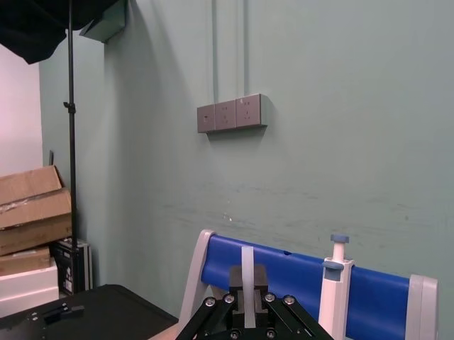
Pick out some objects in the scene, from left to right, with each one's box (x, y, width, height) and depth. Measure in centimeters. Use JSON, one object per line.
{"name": "black cloth", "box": [0, 0, 118, 64], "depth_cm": 103.2}
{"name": "cardboard box", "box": [0, 247, 50, 29], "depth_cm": 151.8}
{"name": "cardboard box", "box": [0, 166, 71, 90], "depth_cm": 156.6}
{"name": "white box", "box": [0, 259, 58, 41], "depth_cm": 147.1}
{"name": "white box", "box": [0, 285, 59, 33], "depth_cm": 140.8}

